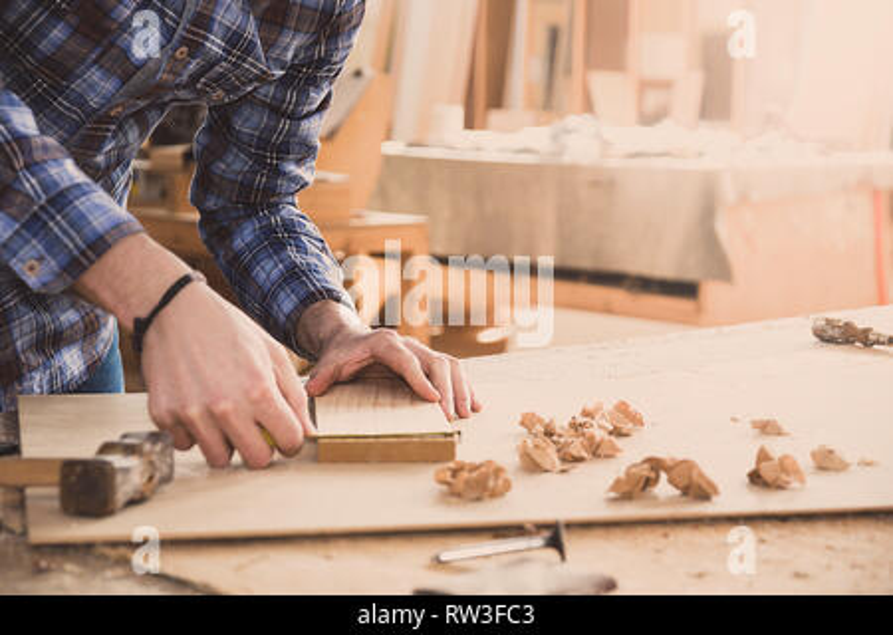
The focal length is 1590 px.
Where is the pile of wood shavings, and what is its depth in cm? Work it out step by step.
Position in the image: (576, 437)
Endpoints: (518, 453), (643, 417)
Span in the image = √((643 - 518)² + (453 - 417)²) = 130 px
Real span ≈ 11.4 cm
Depth = focal length · real span / span in the image = 1590 · 11.4 / 130 = 139.4 cm
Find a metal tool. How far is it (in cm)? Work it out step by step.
Position in the image: (509, 546)
Endpoints: (435, 556), (562, 538)
Span in the image = √((562 - 435)² + (556 - 538)²) = 128 px
Real span ≈ 9.4 cm
Depth = focal length · real span / span in the image = 1590 · 9.4 / 128 = 116.8 cm
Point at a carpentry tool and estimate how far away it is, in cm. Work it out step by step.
Position in the image: (522, 580)
Endpoints: (413, 592), (616, 580)
Span in the image = √((616 - 413)² + (592 - 580)²) = 203 px
Real span ≈ 14.1 cm
Depth = focal length · real span / span in the image = 1590 · 14.1 / 203 = 110.4 cm
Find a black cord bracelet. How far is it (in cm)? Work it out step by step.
Position in the image: (159, 306)
Endpoints: (133, 348), (193, 272)
Span in the image = √((193 - 133)² + (348 - 272)²) = 97 px
Real span ≈ 7.8 cm
Depth = focal length · real span / span in the image = 1590 · 7.8 / 97 = 127.9 cm
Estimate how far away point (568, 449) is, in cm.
136.5
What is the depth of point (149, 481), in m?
1.246
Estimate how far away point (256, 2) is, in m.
1.626
